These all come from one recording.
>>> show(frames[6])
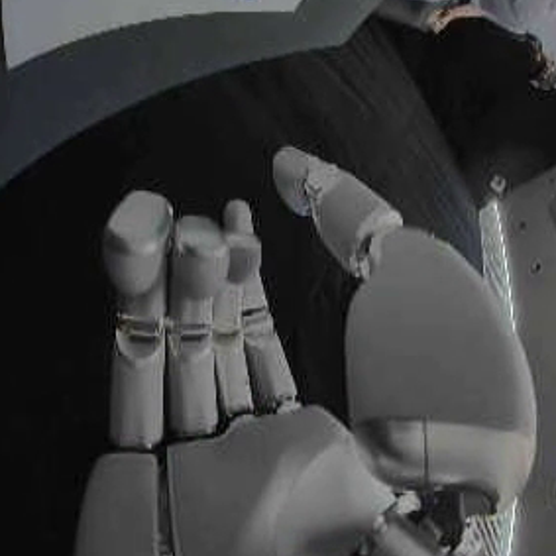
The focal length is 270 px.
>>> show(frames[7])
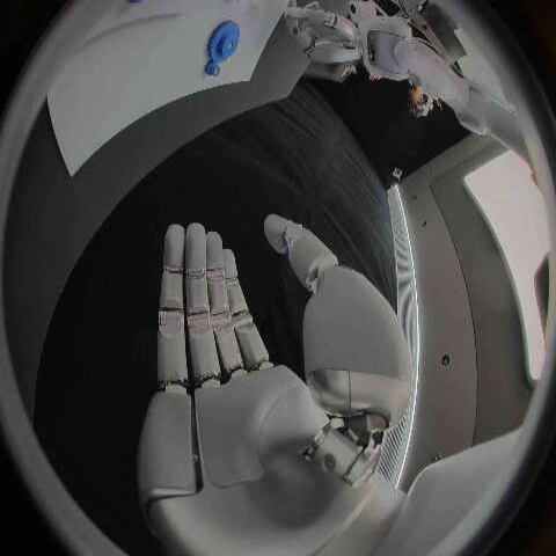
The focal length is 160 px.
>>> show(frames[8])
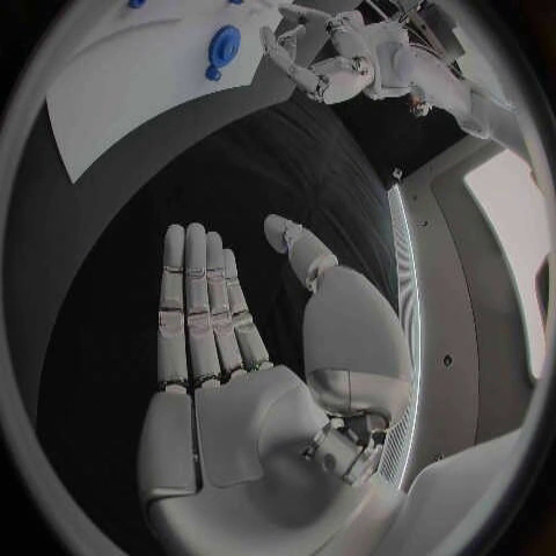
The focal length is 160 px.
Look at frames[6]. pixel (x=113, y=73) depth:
0.206 meters
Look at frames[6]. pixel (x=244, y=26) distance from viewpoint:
0.302 meters
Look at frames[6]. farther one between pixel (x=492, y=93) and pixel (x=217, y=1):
pixel (x=492, y=93)
